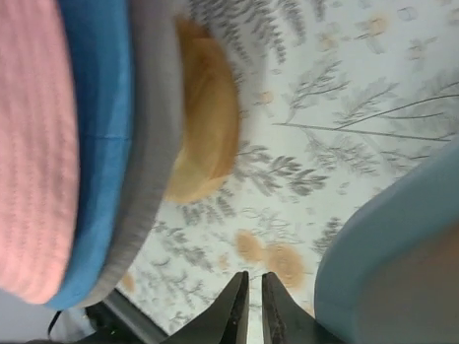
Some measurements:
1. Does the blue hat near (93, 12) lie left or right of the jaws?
Left.
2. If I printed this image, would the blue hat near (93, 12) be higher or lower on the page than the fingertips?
Higher.
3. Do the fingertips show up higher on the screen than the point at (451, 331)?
Yes.
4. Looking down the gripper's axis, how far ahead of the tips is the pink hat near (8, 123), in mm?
66mm.
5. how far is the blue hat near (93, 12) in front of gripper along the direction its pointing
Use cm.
12.4cm.
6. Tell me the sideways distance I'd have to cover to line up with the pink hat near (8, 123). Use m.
Left: 0.113m.
